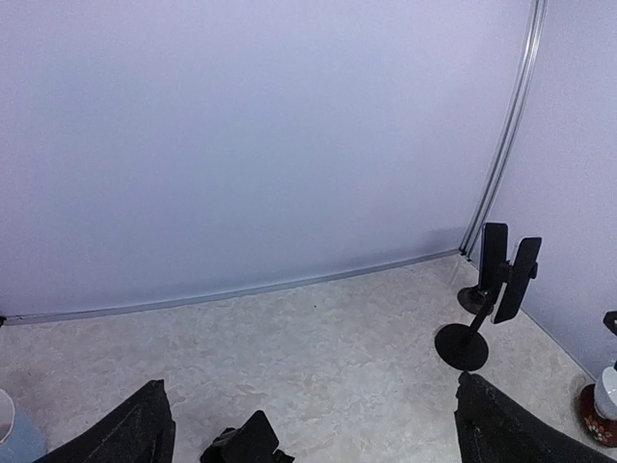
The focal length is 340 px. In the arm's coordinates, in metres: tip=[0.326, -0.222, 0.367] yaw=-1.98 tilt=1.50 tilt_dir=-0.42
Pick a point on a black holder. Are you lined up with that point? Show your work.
Black holder: pixel (254, 443)
Spot straight below the gripper: below the picture
Error right in the picture ≈ -0.023 m
Error up in the picture ≈ 0.100 m
Picture right, in the arm's axes = (cos(yaw), sin(yaw)) = (cos(-1.98), sin(-1.98)) = (-0.398, -0.917)
Picture up, in the arm's axes = (-sin(yaw), cos(yaw)) = (0.917, -0.398)
Move = error right * picture right + error up * picture up = -0.023 * (-0.398, -0.917) + 0.100 * (0.917, -0.398) = (0.101, -0.019) m
New position = tip + move = (0.326, -0.222) + (0.101, -0.019) = (0.427, -0.241) m
Length of the move = sqrt(0.101^2 + (-0.019)^2) = 0.103 m
Lined up (within 0.02 m)? 0.103 >= 0.02, so no
